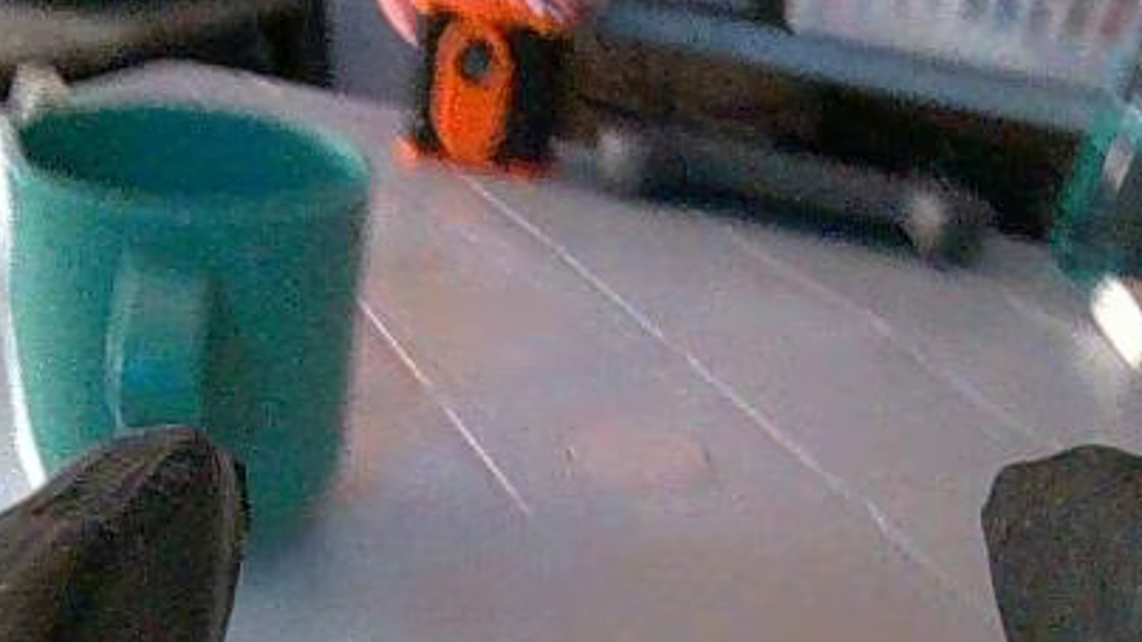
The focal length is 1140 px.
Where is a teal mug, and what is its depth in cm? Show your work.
Location: (176, 244)
Opposite edges: (1, 300), (353, 337)
Apparent size = √((353 - 1)² + (337 - 300)²) = 354 px
Real size ≈ 7.1 cm
Distance from the camera = focal length × real size / apparent size = 1140 × 7.1 / 354 = 22.9 cm
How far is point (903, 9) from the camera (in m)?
0.593
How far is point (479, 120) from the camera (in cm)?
56.5
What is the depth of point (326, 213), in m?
0.228
